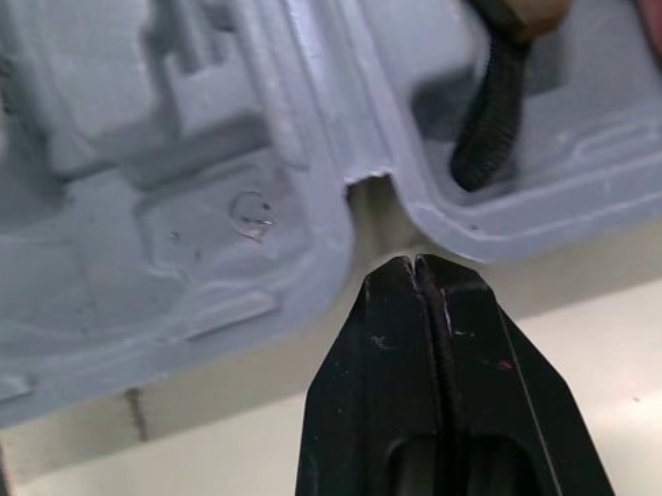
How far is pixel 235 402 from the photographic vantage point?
0.100 metres

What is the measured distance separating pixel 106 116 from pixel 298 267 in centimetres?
4.2

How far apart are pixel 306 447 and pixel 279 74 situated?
0.182 feet

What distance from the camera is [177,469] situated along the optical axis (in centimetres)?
10.2

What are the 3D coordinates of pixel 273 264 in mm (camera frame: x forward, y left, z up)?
(86, 9, -2)

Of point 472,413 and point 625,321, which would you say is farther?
point 625,321

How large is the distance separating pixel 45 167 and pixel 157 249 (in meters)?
0.025

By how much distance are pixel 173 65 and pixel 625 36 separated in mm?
77

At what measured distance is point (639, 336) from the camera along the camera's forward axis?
9.1cm

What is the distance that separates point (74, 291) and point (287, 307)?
0.138 feet

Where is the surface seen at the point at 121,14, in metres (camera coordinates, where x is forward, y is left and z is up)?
(0.092, 0.036, 0.040)

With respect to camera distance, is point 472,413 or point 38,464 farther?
point 38,464

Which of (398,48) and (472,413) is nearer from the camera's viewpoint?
(472,413)

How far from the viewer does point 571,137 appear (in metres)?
0.084

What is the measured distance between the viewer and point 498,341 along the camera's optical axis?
69 millimetres

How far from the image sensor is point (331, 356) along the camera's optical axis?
70mm

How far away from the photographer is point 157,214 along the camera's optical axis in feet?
0.310

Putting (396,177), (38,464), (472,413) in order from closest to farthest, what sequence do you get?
(472,413)
(396,177)
(38,464)

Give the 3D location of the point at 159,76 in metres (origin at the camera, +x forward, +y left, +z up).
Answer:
(0.091, 0.029, 0.029)

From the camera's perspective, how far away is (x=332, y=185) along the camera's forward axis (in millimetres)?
80

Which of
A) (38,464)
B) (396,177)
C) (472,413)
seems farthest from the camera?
(38,464)

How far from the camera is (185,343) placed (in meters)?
0.086
